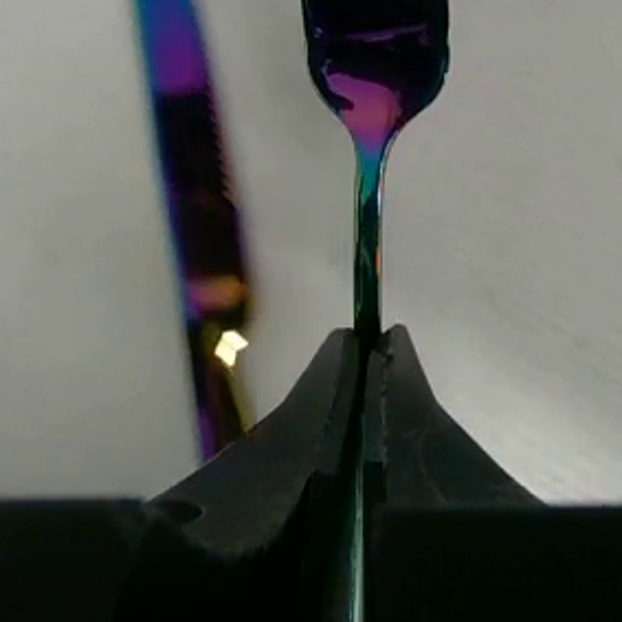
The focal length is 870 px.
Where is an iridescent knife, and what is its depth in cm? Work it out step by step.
Location: (185, 198)
Endpoints: (156, 157), (226, 147)
Size in pixels = sqrt((226 - 156)^2 + (157 - 147)^2) = 71 px
True size ≈ 1.9 cm
Distance from the camera = focal length * true size / size in pixels = 870 * 1.9 / 71 = 23.3 cm
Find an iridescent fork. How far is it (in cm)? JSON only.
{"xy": [363, 14], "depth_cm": 13.6}
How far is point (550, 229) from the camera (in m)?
0.212
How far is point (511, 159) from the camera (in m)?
0.211
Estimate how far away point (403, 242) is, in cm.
21.9
